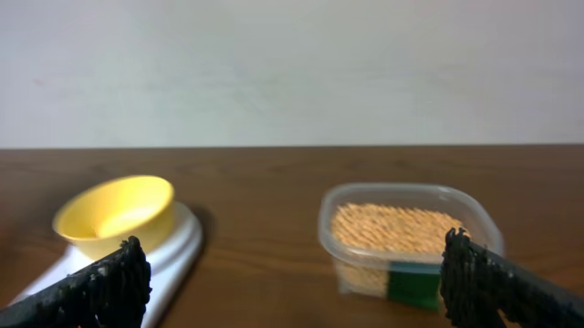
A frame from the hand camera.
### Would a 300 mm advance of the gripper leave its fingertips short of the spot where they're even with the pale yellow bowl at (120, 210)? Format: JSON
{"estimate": false}

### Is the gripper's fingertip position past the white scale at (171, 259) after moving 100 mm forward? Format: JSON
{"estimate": false}

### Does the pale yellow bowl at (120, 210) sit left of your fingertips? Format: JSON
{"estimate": true}

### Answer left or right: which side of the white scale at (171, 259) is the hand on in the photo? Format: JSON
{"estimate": "right"}

